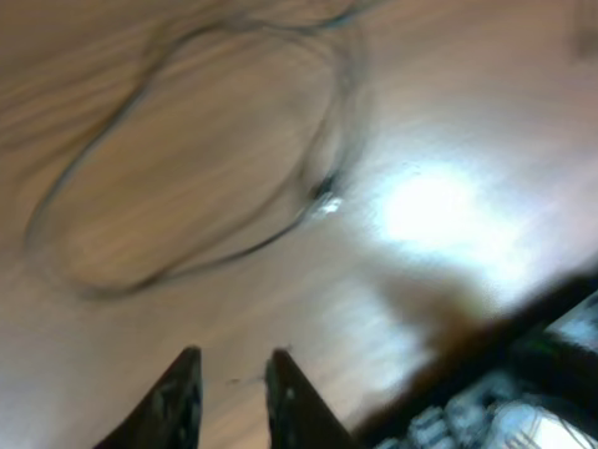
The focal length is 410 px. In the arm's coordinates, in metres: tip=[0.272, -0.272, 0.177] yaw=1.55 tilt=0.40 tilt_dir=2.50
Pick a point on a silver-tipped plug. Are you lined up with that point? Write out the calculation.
Silver-tipped plug: at (324, 200)
Where the gripper would land: (176, 237)
Error right in the image ≈ 0.109 m
Error up in the image ≈ 0.024 m
Image right, in the arm's axes = (cos(yaw), sin(yaw)) = (cos(1.55), sin(1.55)) = (0.021, 1.000)
Image up, in the arm's axes = (-sin(yaw), cos(yaw)) = (-1.000, 0.021)
Move = error right × image right + error up × image up = 0.109 × (0.021, 1.000) + 0.024 × (-1.000, 0.021) = (-0.022, 0.110) m
New position = tip + move = (0.272, -0.272) + (-0.022, 0.110) = (0.250, -0.162) m
Distance to move = √((-0.022)² + 0.110²) = 0.112 m
Lined up (within 0.02 m)? 0.112 ≥ 0.02, so no
